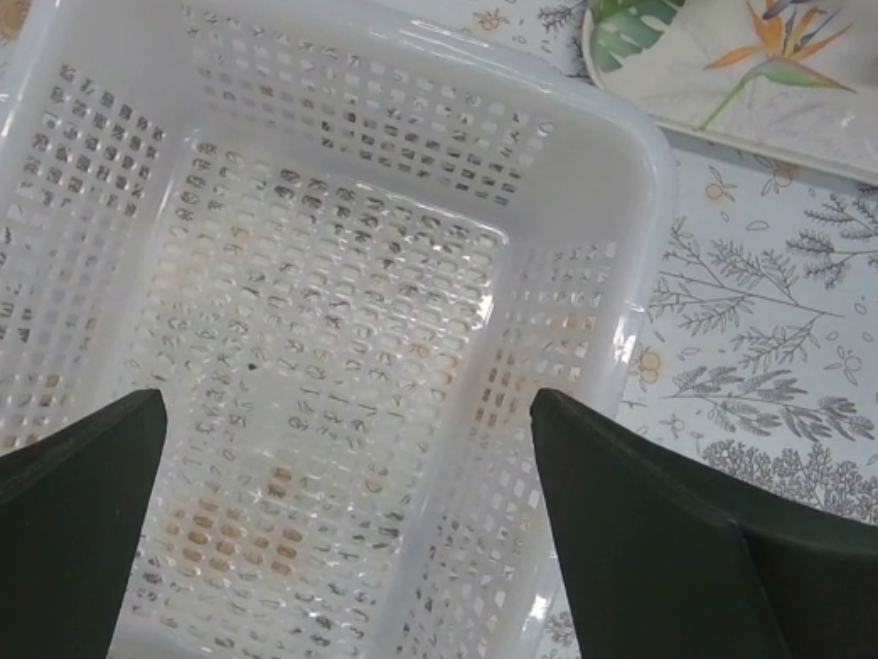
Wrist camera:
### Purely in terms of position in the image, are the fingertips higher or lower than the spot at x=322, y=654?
Higher.

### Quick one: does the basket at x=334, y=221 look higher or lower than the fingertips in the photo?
Higher.

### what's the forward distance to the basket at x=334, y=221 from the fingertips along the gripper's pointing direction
About 188 mm.

